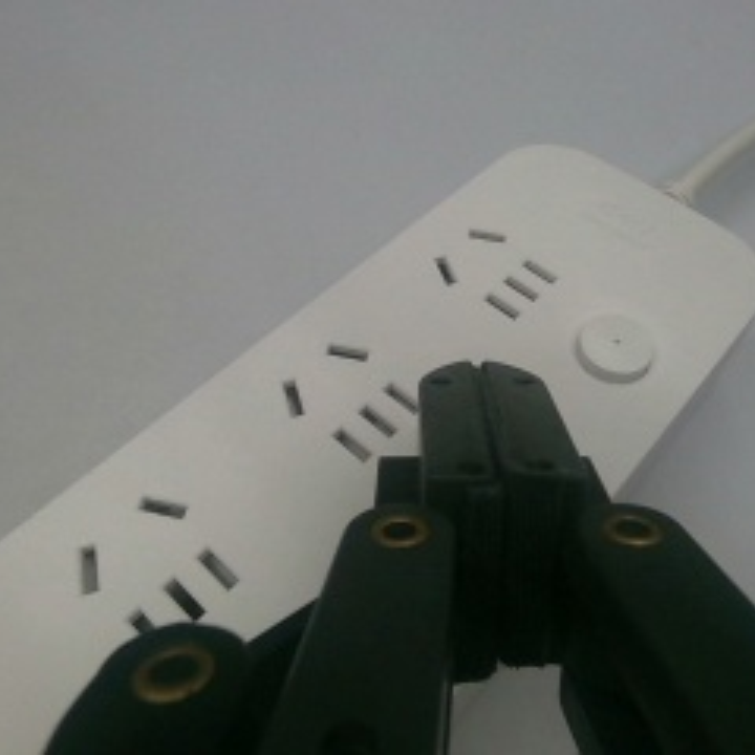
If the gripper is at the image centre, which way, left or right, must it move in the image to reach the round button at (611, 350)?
Right
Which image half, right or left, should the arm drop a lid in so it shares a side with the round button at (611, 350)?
Right
